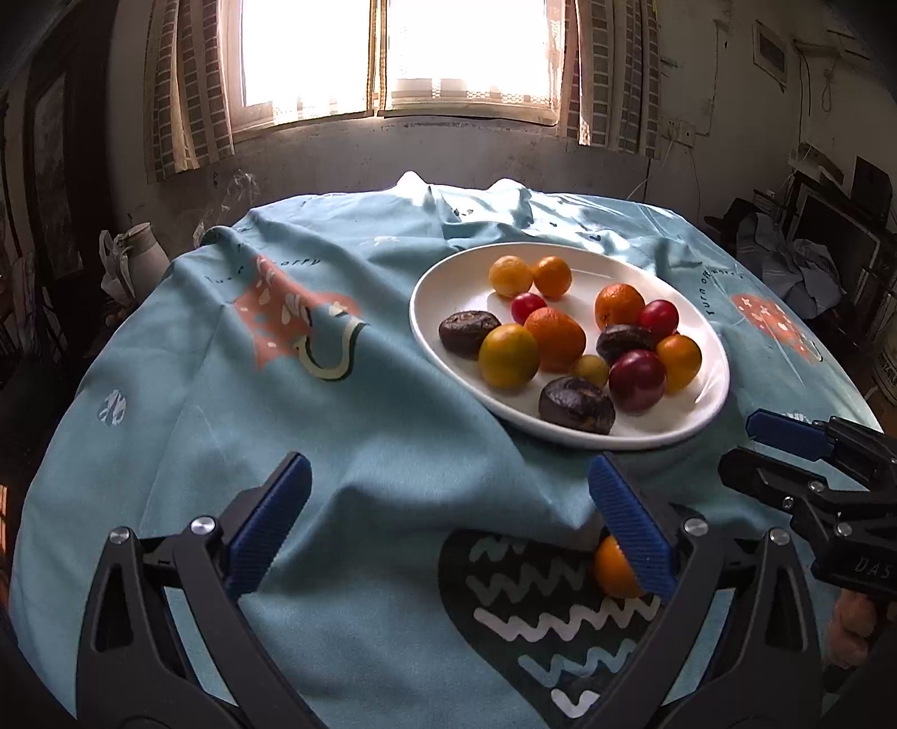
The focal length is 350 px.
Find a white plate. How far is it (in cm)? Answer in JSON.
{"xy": [456, 284], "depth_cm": 29.4}
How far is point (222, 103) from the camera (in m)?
0.63
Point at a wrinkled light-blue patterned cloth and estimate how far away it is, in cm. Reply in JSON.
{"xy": [272, 342], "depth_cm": 22.9}
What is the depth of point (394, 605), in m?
0.12
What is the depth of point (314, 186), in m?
0.93
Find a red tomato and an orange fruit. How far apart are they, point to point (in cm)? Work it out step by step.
Red tomato: at (659, 317), depth ≈ 21.0 cm
Orange fruit: at (559, 335), depth ≈ 21.3 cm
Difference in the image plane ≈ 7.9 cm
Depth difference = 21.3 - 21.0 = 0.3 cm
Distance = sqrt(difference in the image plane^2 + depth difference^2) = sqrt(7.9^2 + 0.3^2) = 7.9 cm
